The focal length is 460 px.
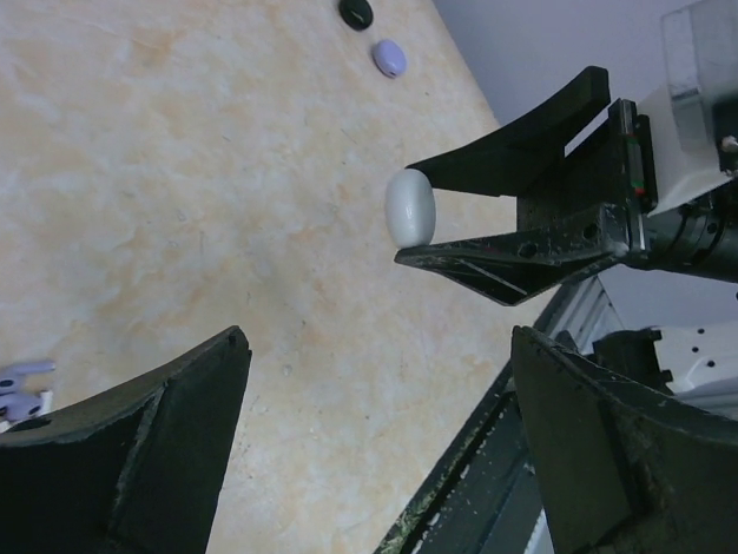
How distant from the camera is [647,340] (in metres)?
0.512

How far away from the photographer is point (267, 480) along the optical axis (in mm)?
334

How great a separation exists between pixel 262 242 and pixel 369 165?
0.182 metres

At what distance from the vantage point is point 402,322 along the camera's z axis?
477mm

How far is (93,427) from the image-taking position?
72mm

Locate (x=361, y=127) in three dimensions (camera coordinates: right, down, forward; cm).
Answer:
(-0.9, -17.2, 53.2)

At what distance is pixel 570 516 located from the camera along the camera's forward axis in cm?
10.1

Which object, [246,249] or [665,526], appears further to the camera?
[246,249]

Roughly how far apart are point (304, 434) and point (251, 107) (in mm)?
298

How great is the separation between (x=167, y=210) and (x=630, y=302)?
0.793 m

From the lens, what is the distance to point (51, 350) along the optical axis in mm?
274

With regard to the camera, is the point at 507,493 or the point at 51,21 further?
the point at 507,493

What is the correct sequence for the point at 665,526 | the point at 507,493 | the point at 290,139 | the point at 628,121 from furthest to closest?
the point at 507,493, the point at 290,139, the point at 628,121, the point at 665,526

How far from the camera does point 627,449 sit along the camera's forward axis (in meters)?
0.078

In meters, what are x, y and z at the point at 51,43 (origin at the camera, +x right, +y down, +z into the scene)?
(-0.227, -0.168, 0.331)

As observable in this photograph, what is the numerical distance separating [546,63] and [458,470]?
0.647 m

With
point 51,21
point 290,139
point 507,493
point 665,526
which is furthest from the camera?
point 507,493

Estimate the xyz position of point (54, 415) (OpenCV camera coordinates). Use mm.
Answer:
(-55, 24, 80)

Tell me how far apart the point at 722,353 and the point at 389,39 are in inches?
21.84

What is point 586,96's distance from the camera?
0.714 ft

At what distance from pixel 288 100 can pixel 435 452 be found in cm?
38.2

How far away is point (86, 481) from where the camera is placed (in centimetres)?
6.8

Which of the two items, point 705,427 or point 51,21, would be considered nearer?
point 705,427
